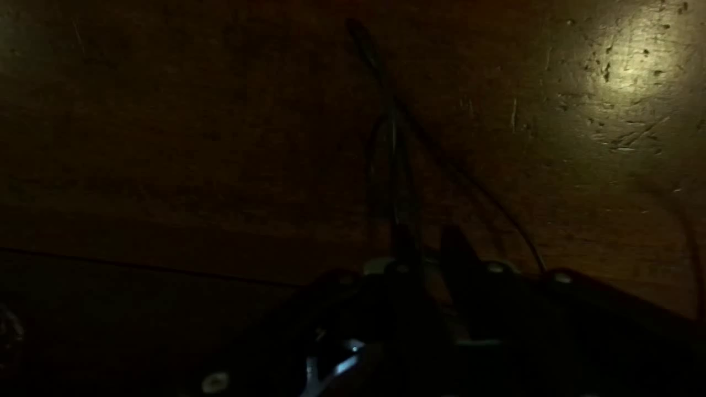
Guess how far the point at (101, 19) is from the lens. 29.8 cm
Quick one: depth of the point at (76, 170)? 32.0 cm
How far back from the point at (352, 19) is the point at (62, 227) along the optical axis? 4.6 cm
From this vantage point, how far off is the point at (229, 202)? 31.4 cm
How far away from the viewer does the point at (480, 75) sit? 28.3 cm
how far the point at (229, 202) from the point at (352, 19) 16.3 cm
